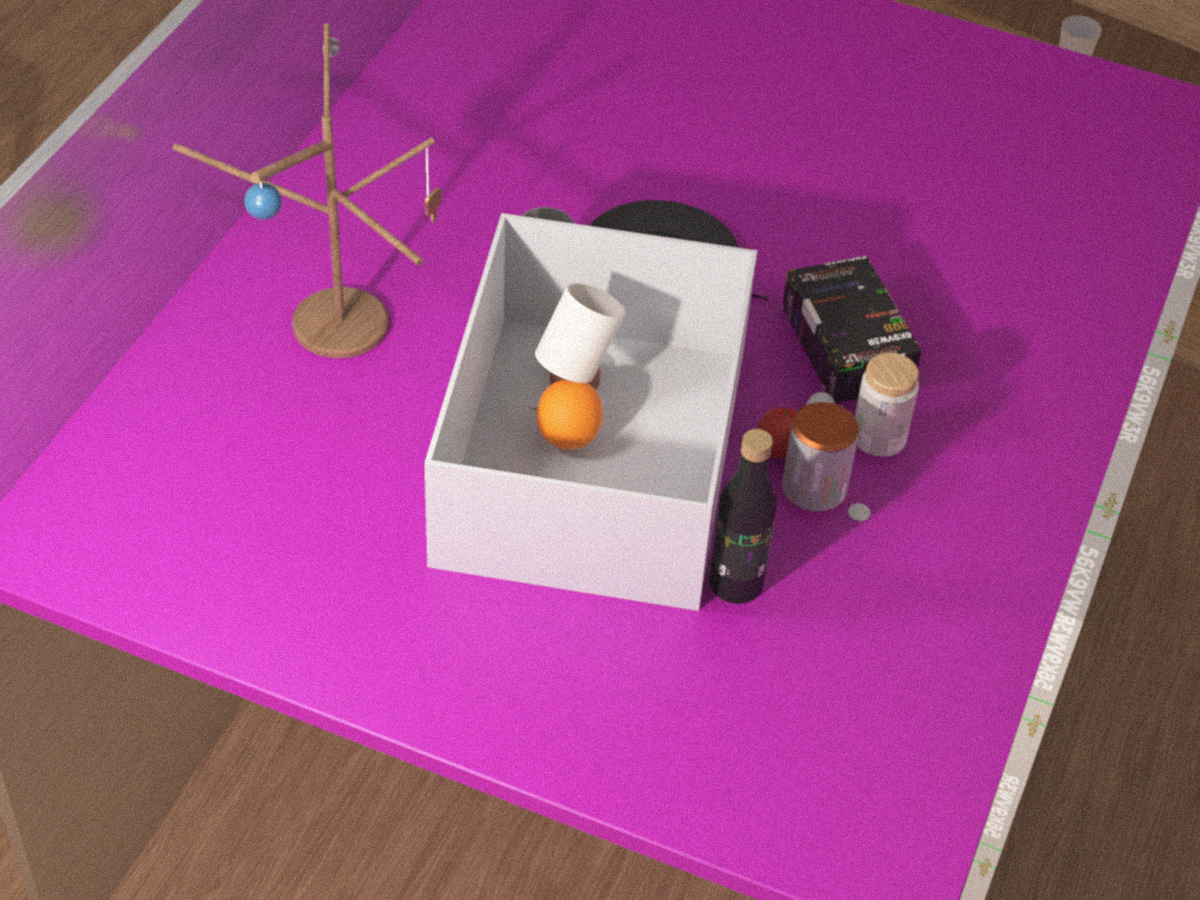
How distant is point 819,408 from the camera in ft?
7.520

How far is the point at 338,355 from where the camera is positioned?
245.8cm

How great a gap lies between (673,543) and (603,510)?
8.4 centimetres

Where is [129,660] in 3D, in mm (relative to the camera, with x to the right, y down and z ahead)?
(-628, 281, 2748)

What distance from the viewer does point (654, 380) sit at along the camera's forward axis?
2.460 meters

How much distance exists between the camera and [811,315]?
2460 millimetres

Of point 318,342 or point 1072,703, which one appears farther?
point 1072,703

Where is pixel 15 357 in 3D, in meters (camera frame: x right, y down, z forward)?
(-0.631, -0.100, 2.222)

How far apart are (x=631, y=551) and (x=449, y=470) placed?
0.213 meters

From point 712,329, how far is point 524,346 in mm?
228

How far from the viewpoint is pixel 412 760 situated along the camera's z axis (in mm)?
2111

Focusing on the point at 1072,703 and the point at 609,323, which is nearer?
the point at 609,323

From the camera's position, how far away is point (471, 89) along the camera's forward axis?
111.23 inches

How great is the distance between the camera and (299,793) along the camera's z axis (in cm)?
308.0

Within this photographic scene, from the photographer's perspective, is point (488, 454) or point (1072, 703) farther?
point (1072, 703)

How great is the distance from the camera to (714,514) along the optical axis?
2.291m

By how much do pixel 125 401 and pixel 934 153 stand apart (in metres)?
1.125
